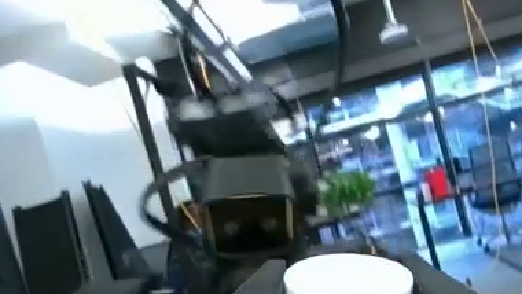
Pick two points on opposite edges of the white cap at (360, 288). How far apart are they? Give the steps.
True span ≈ 2.5 cm
Edges: (286, 288), (412, 288)
Span in the image = 412 - 286 = 126 px
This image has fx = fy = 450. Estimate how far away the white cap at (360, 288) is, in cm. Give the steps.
Depth = focal length * true span / span in the image = 450 * 2.5 / 126 = 8.9 cm
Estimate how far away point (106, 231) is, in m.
4.312
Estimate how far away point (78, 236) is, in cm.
394.7
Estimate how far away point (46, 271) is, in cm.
358.9
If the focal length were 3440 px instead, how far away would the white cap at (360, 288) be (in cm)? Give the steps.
Depth = focal length * true span / span in the image = 3440 * 2.5 / 126 = 68.3 cm
